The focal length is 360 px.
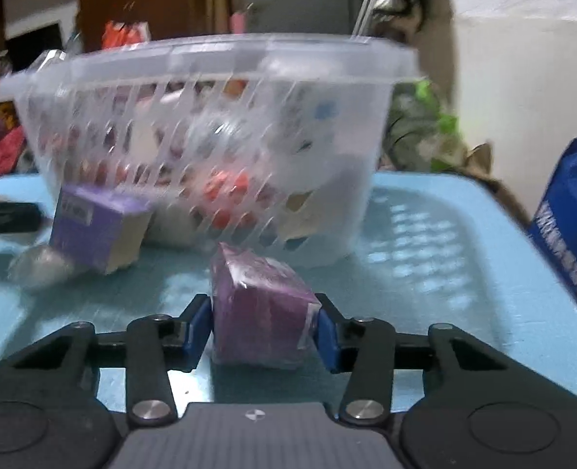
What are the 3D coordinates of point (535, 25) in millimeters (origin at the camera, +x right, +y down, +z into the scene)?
(558, -445, 563)

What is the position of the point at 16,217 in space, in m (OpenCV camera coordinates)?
(-0.159, -0.008, 0.171)

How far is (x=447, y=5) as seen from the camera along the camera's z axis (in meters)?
0.939

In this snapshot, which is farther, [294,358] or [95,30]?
[95,30]

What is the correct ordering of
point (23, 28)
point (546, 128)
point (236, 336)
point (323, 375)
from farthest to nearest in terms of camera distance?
point (23, 28) > point (546, 128) > point (323, 375) > point (236, 336)

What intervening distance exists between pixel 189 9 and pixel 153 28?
0.261 metres

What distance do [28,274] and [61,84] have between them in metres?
0.116

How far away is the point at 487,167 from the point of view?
2.878ft

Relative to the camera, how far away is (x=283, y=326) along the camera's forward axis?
12.1 cm

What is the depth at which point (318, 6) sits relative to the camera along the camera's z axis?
221.8cm

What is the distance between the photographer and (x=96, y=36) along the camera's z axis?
190.8 cm

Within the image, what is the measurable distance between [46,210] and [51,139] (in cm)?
10.9

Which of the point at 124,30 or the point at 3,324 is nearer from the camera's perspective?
the point at 3,324

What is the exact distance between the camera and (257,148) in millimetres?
182

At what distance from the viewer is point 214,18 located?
218.3cm

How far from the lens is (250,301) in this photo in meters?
0.119

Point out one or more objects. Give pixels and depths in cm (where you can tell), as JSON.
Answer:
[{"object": "purple carton", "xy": [99, 227], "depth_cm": 18.0}, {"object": "table", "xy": [435, 261], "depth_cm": 22.4}, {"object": "crumpled clear wrapper", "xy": [38, 266]}, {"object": "purple wrapped box", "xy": [260, 315], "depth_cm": 12.0}]

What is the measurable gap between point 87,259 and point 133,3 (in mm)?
2372
